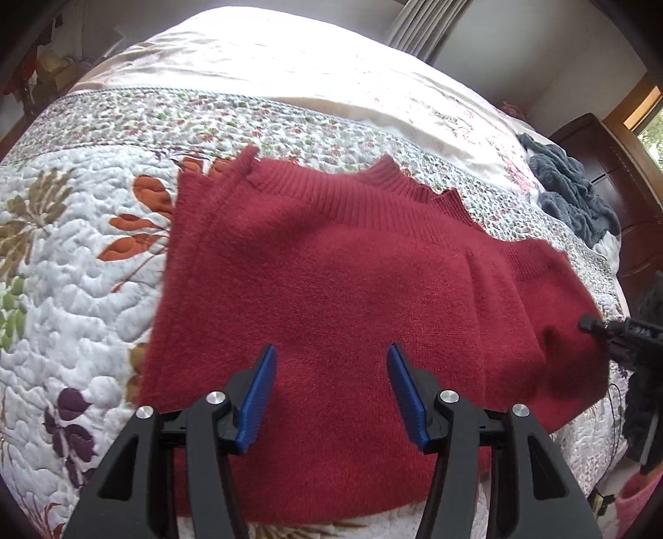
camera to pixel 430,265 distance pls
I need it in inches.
Around 8.2 inches.
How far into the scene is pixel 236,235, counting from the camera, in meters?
Around 0.157 meters.
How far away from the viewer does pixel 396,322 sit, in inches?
Around 6.8 inches.
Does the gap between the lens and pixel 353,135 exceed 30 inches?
Nope.
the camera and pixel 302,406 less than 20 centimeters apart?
Yep.
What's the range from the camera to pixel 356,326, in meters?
Around 0.163 meters.
